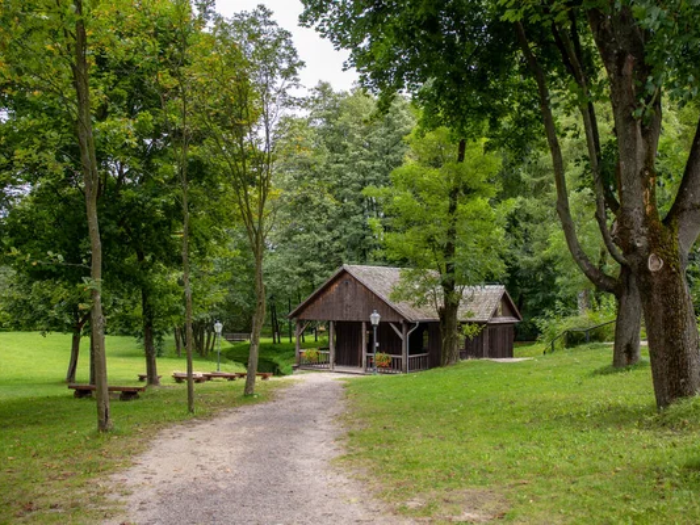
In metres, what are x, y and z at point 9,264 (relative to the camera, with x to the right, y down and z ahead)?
(-8.34, 0.05, 14.20)

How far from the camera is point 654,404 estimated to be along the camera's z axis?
8.46 meters

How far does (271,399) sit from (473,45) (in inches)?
403

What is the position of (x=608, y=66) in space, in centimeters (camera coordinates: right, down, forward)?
(376, -285, 813)

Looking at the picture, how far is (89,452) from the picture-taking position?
8793 mm

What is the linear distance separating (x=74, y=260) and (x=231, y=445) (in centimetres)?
887

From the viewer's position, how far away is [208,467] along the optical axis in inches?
304

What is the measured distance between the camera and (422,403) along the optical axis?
1325 centimetres

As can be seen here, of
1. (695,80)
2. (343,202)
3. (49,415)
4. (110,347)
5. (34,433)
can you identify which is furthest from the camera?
(110,347)

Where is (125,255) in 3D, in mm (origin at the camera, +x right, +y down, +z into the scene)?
(-6454, -208, 16540)

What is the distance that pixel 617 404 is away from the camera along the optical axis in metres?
9.12

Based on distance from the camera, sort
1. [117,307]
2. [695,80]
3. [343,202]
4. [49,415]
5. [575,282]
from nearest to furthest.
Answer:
[695,80] < [49,415] < [117,307] < [575,282] < [343,202]

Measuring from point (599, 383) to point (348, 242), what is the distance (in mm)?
30067

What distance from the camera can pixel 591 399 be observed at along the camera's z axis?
398 inches

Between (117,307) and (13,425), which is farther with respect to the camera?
(117,307)

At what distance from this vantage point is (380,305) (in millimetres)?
28872

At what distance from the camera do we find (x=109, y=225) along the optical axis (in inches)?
601

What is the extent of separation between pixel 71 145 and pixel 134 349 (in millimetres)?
35932

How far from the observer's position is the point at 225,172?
647 inches

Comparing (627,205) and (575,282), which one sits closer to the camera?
(627,205)

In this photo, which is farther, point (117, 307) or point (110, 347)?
point (110, 347)

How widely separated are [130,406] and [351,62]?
32.7 ft

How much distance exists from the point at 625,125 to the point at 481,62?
177 inches
